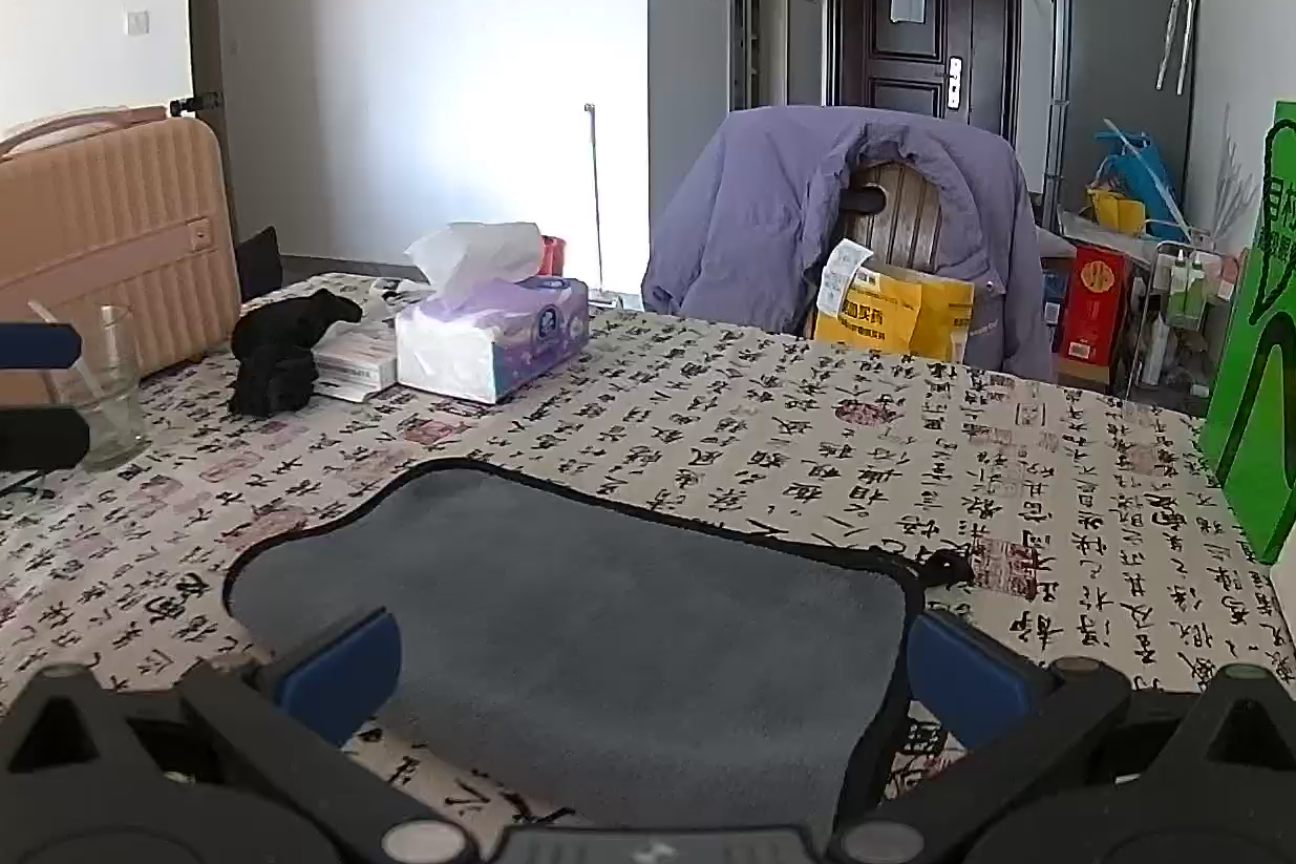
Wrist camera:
Given the suitcase at (75,214) and the purple jacket at (739,248), return the one farther from the camera. -> the purple jacket
Give me a length estimate for the tissue box at (483,342). -> 16.1 cm
Quick one: depth of the black cloth at (273,342)? -> 58.3 cm
Checking: how far is the tissue box at (483,342) from my camera right now? -> 55.1 cm
